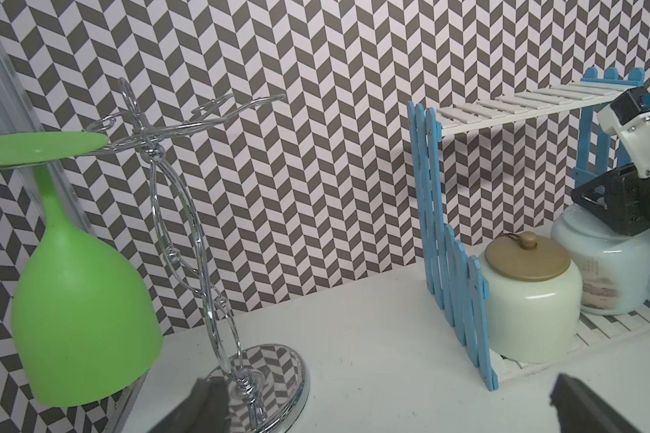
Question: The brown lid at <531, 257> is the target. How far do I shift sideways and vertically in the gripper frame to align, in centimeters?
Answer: The gripper should go 18.8 cm right and 15.7 cm down.

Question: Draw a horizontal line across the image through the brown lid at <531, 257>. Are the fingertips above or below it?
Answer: In the image, the fingertips are below the brown lid at <531, 257>.

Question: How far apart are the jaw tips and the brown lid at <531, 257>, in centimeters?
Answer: The brown lid at <531, 257> is 36.4 cm away.

